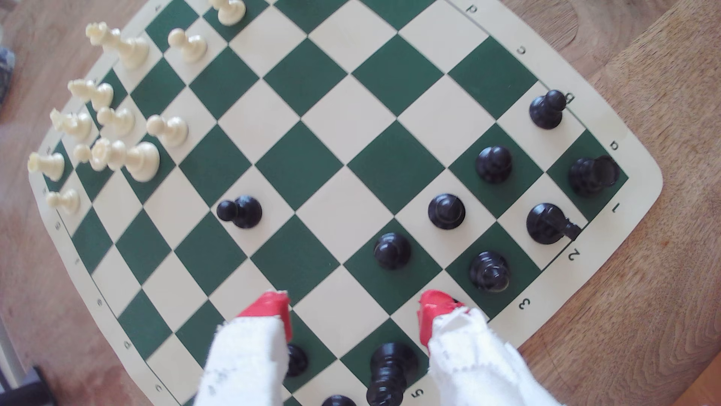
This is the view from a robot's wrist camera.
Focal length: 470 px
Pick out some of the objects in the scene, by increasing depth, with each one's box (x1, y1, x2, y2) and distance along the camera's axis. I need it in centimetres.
- black chess piece: [469, 251, 510, 292], 20.5 cm
- black chess piece: [569, 155, 620, 197], 20.9 cm
- black chess piece: [366, 342, 419, 406], 21.3 cm
- black chess piece: [526, 203, 582, 244], 21.6 cm
- black chess piece: [529, 90, 567, 129], 22.0 cm
- black chess piece: [374, 232, 411, 270], 22.2 cm
- black chess piece: [428, 194, 466, 230], 22.6 cm
- black chess piece: [286, 344, 308, 377], 23.5 cm
- black chess piece: [216, 195, 262, 229], 23.7 cm
- green and white chessboard: [30, 0, 662, 406], 24.1 cm
- white chess piece: [91, 138, 160, 182], 24.3 cm
- white chess piece: [146, 115, 189, 147], 24.6 cm
- white chess piece: [168, 28, 207, 63], 24.7 cm
- white chess piece: [86, 22, 149, 70], 25.0 cm
- white chess piece: [97, 107, 135, 136], 25.4 cm
- white chess piece: [67, 79, 114, 111], 25.6 cm
- white chess piece: [50, 109, 91, 141], 25.7 cm
- white chess piece: [27, 152, 65, 182], 25.8 cm
- white chess piece: [46, 189, 80, 214], 25.8 cm

